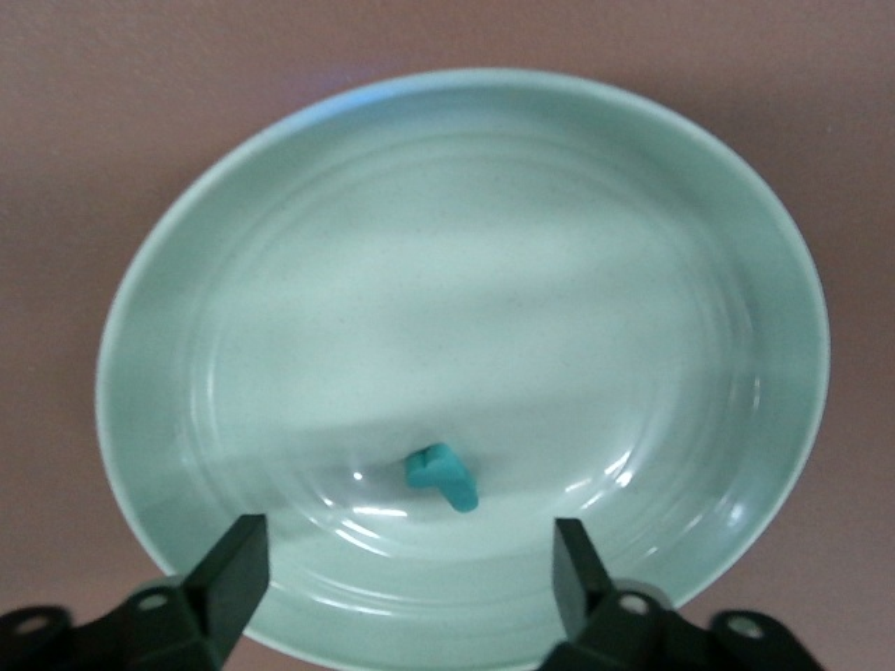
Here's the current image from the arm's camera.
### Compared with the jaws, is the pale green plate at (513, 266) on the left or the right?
right

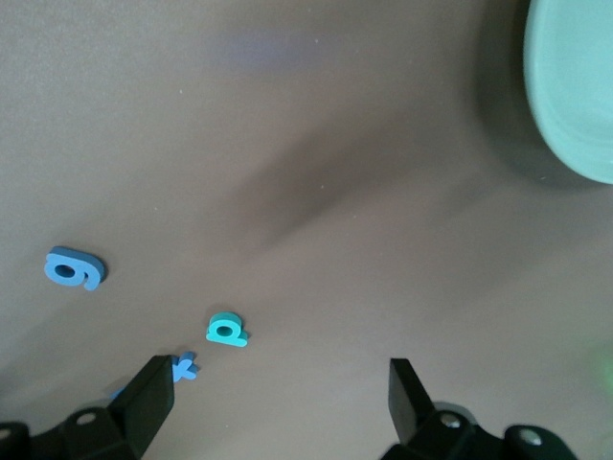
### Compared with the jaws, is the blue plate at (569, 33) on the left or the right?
right

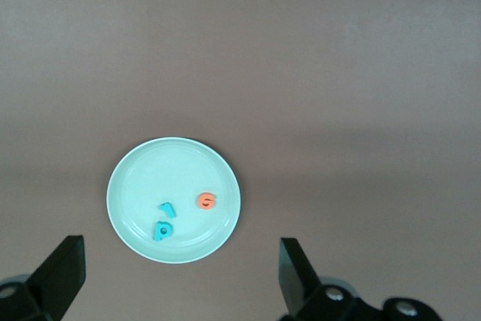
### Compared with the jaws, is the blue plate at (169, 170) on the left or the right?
left

